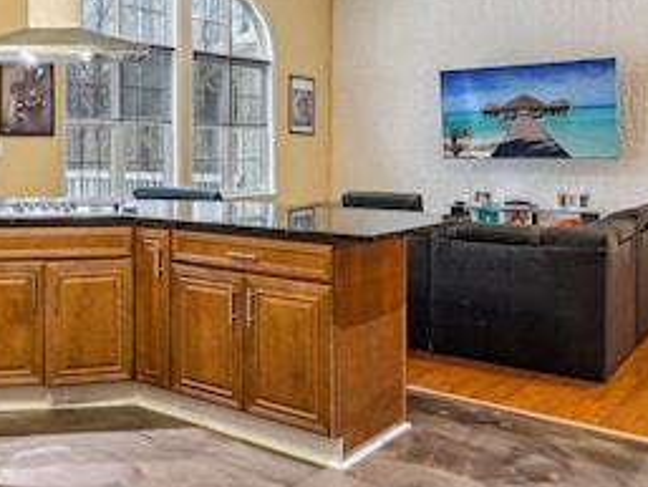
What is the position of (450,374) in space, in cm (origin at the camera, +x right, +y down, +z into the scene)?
(64, 68, 437)

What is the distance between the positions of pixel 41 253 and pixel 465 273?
94.4 inches

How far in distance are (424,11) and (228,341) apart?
6945 mm

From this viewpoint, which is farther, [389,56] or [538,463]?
[389,56]

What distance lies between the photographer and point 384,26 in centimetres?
949

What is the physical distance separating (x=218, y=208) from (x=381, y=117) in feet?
20.7

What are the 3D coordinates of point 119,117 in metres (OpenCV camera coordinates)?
(-1.93, -1.19, 6.91)

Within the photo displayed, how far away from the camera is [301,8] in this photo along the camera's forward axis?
921 cm

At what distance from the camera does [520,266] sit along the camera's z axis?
4.39 metres

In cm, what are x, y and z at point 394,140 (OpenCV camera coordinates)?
(81, -130, 959)

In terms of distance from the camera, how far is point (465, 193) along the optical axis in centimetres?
927

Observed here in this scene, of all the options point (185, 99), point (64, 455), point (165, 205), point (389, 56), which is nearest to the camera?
point (64, 455)

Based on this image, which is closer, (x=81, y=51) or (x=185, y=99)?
(x=81, y=51)

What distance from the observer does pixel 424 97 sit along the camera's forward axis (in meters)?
9.35

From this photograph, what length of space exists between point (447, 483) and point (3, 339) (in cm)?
193

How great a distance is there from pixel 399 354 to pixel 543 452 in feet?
2.12

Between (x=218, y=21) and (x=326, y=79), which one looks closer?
(x=218, y=21)

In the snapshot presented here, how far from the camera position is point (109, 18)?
6.68m

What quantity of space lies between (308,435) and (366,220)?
0.90 m

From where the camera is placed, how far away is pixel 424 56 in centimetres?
930

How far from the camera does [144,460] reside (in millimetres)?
2983

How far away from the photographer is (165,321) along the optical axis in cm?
343

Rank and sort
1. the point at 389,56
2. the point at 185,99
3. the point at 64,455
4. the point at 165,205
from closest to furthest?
the point at 64,455 → the point at 165,205 → the point at 185,99 → the point at 389,56
